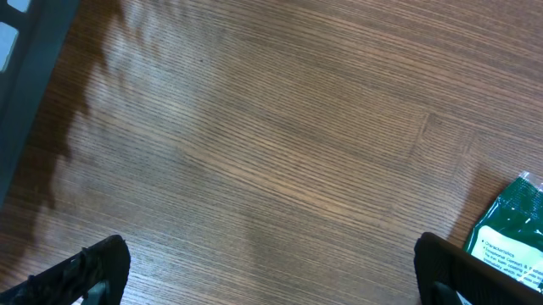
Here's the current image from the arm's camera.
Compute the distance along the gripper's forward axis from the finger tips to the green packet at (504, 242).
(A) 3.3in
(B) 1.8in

A

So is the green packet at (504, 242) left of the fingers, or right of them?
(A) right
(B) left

A

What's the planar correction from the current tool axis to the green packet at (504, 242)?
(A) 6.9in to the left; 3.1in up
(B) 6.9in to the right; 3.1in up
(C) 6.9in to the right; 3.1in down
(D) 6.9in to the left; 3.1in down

C

